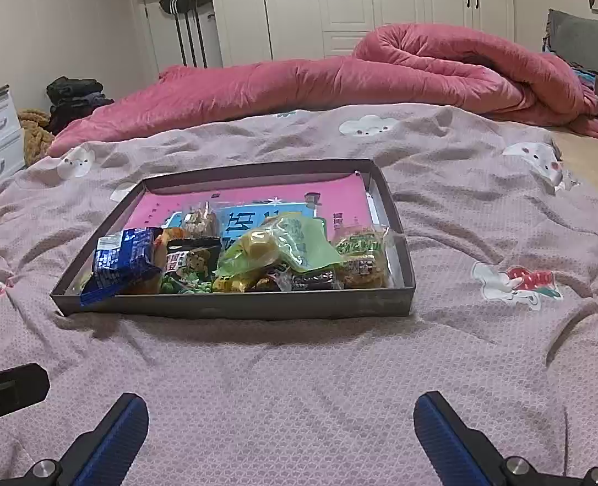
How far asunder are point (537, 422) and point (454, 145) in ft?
1.35

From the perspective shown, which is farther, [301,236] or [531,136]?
[531,136]

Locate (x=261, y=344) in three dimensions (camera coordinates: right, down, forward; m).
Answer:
(-0.026, 0.070, 0.227)

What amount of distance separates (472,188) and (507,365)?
22.3 cm

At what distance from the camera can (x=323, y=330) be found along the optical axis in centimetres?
22.8

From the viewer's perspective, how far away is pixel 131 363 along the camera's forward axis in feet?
0.71

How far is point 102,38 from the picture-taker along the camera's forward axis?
86.40 inches

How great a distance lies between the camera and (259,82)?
0.76m

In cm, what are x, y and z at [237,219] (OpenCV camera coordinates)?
(-6.6, -2.7, 36.1)

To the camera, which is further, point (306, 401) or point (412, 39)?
point (412, 39)

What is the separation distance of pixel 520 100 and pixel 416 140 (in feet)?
1.99

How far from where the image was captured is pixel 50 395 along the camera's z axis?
7.39 inches

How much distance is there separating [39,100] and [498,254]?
256.6 centimetres

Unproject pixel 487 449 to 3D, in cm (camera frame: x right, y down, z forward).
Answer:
(5.1, 5.1, 6.6)

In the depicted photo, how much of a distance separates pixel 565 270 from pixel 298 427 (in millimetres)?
289

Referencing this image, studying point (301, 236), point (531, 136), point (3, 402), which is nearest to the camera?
point (3, 402)

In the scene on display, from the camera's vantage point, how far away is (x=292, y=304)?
0.739 feet

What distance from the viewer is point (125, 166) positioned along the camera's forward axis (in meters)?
0.53

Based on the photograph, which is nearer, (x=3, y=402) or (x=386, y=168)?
(x=3, y=402)

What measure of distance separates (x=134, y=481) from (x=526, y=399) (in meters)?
0.24

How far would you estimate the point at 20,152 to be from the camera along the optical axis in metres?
1.22

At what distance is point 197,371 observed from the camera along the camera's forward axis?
21.0 cm

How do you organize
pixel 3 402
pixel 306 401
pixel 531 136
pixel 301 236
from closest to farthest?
pixel 3 402
pixel 306 401
pixel 301 236
pixel 531 136
